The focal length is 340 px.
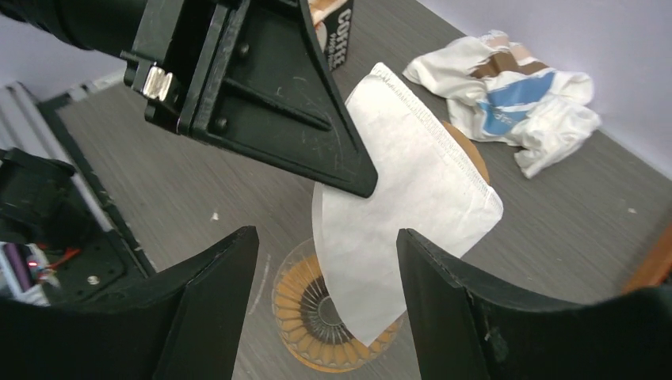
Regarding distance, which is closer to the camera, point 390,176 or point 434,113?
point 390,176

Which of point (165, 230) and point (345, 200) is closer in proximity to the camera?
point (345, 200)

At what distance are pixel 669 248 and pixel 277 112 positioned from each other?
1.911 feet

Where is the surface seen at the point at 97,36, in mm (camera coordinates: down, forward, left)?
(-59, 127, 88)

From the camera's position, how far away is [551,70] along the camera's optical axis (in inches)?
21.52

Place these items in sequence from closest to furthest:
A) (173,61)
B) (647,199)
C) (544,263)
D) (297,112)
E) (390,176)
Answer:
(173,61), (297,112), (390,176), (544,263), (647,199)

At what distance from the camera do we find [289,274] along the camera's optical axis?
281 mm

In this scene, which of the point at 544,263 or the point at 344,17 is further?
the point at 344,17

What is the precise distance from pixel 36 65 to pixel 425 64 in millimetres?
660

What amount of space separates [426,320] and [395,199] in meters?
0.07

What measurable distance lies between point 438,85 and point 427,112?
478 millimetres

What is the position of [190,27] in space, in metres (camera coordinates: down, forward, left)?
(-0.059, 0.120, 0.050)

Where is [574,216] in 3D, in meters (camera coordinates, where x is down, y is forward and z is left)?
(0.033, 0.512, -0.367)

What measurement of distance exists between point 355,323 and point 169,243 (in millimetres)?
358

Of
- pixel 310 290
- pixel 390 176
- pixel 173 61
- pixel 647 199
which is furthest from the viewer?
pixel 647 199

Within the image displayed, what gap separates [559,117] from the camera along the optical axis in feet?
1.72

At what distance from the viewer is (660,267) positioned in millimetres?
432

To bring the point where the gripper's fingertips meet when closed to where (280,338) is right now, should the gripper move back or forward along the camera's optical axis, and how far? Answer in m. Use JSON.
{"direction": "forward", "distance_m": 0.266}

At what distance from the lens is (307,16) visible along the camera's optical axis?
13.4 centimetres

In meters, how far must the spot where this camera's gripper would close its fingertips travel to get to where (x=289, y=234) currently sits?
0.33

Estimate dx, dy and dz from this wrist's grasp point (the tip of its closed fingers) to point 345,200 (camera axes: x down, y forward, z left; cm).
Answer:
(-1.5, 1.0, -1.0)

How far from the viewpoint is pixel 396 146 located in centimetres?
16.0

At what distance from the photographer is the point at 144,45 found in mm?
105

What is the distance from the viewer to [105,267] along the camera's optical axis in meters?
0.43

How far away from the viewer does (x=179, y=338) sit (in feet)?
0.25

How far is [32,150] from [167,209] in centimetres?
24.0

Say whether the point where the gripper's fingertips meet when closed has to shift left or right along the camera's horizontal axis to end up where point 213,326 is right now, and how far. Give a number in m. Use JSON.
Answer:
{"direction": "left", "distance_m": 0.031}
